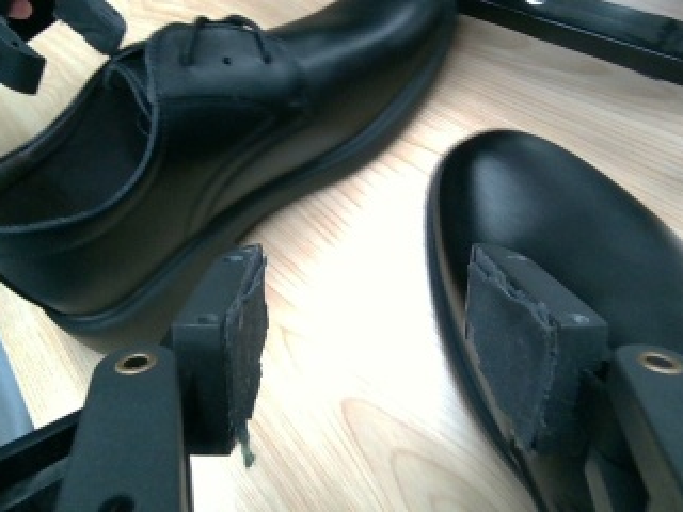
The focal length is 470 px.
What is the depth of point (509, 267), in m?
0.089
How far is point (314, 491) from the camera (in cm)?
18.7
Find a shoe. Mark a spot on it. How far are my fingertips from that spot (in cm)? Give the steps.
Where the fingertips would meet: pixel (366, 282), depth ~ 11.2 cm
Shoe: pixel (231, 114), depth ~ 19.6 cm
Forward = object depth - fingertip depth = 19.6 - 11.2 = 8.4 cm
Right of the fingertips ~ -5.0 cm
Down from the fingertips ~ -6.6 cm
Total distance = sqrt(forward**2 + right**2 + down**2) = sqrt(8.4**2 + (-5.0)**2 + (-6.6)**2) = 11.8 cm
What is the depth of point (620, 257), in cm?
12.8
